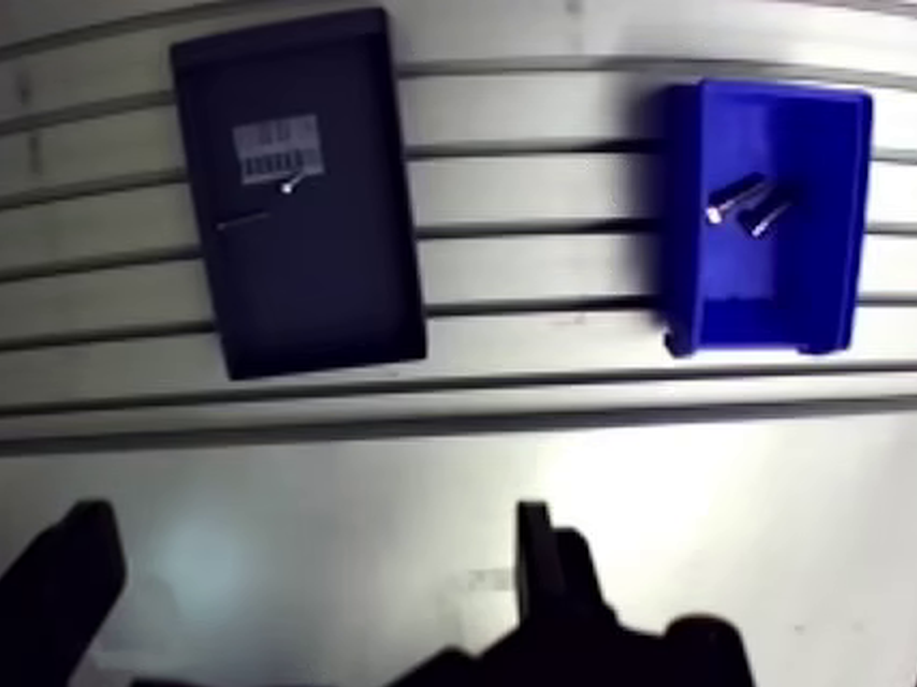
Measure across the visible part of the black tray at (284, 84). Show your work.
Actual size ≈ 12.6 cm
Edges: (195, 211), (404, 182)
Size in the image = √((404 − 195)² + (211 − 182)²) = 211 px
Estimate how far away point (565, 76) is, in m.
0.448
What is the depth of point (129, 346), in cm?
51.8
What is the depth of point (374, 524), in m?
0.565
